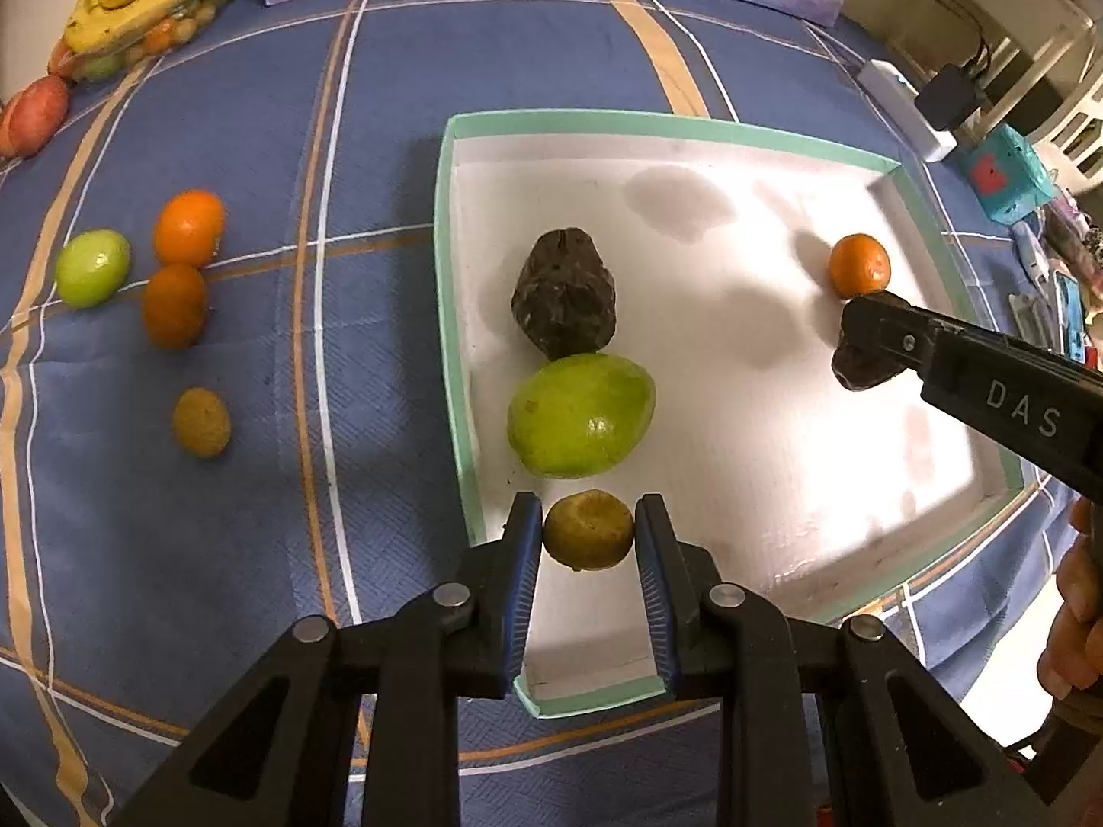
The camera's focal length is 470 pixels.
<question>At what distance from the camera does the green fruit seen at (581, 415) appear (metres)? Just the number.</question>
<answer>0.14</answer>
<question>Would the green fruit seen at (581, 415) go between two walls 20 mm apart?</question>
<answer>No.</answer>
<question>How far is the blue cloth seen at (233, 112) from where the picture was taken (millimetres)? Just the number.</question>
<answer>186</answer>
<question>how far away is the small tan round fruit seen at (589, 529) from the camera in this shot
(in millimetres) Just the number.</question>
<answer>110</answer>
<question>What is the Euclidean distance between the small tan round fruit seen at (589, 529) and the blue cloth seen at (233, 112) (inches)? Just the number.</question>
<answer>12</answer>
